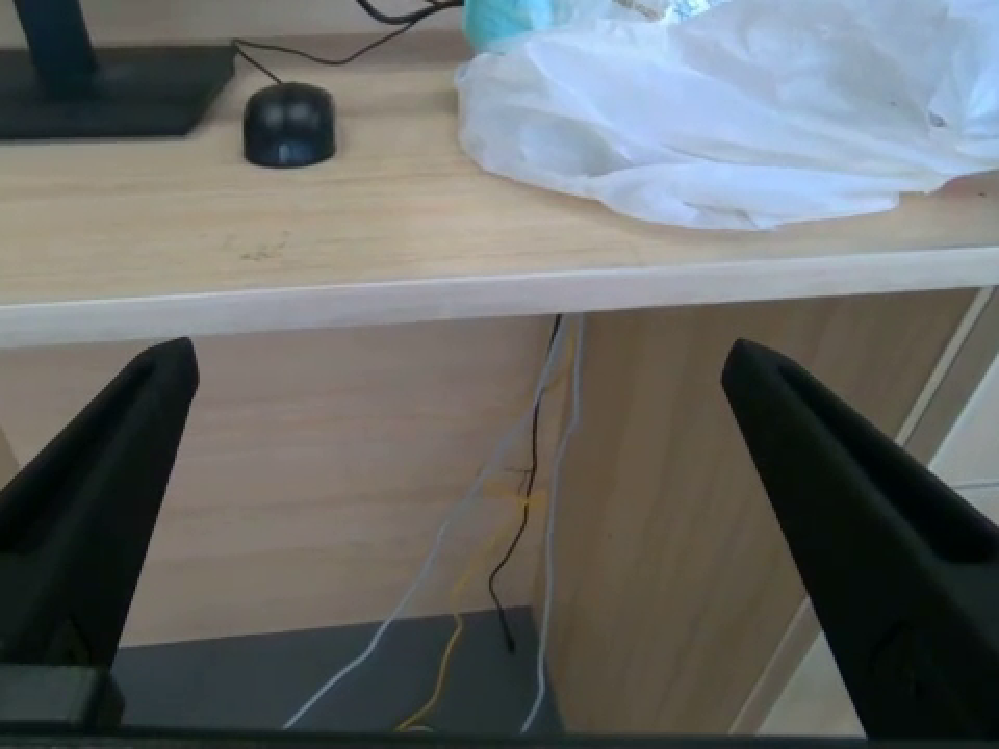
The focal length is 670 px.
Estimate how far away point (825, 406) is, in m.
0.108
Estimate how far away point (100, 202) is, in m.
0.336
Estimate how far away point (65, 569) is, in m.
0.079
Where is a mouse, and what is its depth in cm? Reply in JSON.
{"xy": [288, 111], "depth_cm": 36.3}
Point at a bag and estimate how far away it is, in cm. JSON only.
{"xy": [760, 115], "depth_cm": 28.2}
